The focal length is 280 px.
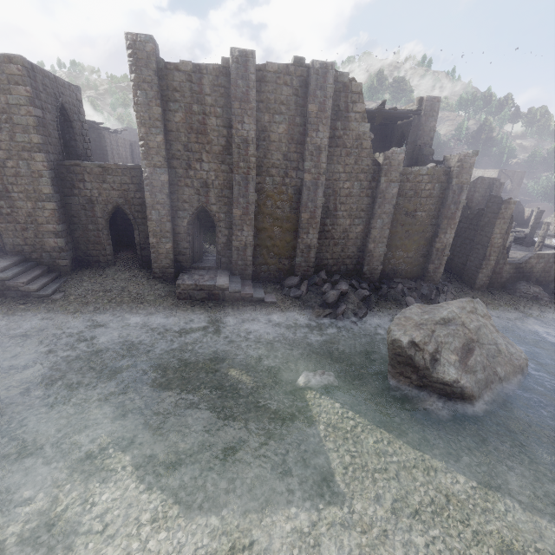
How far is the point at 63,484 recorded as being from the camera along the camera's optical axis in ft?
25.3

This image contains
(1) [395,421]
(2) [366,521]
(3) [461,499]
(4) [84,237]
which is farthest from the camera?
(4) [84,237]

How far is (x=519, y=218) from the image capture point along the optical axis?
45.2 meters

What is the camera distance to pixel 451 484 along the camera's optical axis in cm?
883

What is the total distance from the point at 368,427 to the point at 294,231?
470 inches

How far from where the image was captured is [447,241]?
19.9 m

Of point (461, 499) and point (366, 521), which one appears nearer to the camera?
point (366, 521)

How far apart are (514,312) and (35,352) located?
29291 mm

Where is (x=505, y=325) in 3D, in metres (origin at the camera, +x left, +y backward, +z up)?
(-15.62, -19.05, -3.30)

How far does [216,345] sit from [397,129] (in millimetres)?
24072

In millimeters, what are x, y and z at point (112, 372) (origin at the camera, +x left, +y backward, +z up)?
(6907, -11602, -3970)

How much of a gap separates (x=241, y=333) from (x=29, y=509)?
9371 mm

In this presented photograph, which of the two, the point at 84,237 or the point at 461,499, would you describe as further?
the point at 84,237

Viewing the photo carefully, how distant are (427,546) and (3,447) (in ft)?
40.8

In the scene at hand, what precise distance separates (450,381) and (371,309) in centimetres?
764

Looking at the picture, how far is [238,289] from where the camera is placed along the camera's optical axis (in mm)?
16719

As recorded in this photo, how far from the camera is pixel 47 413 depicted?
9.62 metres

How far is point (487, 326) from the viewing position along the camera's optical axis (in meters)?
14.1

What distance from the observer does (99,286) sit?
16406 millimetres

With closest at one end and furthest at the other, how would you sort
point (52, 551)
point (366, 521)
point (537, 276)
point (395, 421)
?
point (52, 551) → point (366, 521) → point (395, 421) → point (537, 276)

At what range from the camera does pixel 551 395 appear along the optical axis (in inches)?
524

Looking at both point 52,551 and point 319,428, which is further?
point 319,428

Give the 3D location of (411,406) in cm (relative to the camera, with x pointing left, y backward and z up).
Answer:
(-562, -1164, -540)
